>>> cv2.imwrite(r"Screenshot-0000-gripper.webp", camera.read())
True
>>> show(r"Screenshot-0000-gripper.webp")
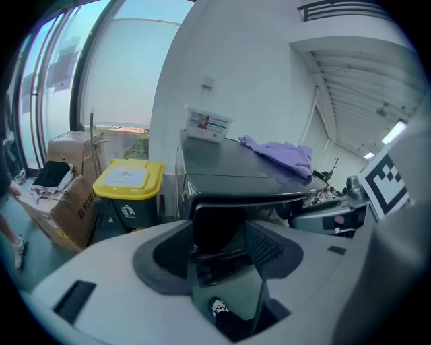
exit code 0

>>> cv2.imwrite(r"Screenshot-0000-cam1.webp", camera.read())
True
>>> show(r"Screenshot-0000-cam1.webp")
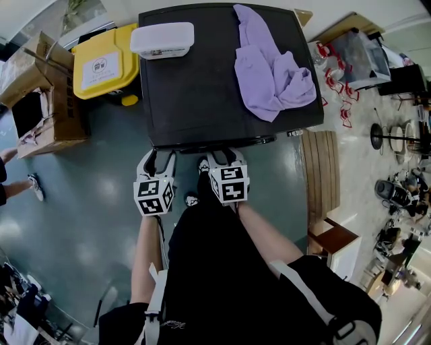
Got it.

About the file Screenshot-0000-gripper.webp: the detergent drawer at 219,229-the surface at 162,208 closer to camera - The detergent drawer at 219,229
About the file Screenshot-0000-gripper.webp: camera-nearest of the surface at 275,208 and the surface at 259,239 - The surface at 259,239
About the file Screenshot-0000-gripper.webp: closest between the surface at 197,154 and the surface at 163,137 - The surface at 197,154
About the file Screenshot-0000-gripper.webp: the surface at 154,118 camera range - 24.4 inches
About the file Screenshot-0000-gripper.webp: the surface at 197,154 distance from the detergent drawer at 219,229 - 4.3 inches
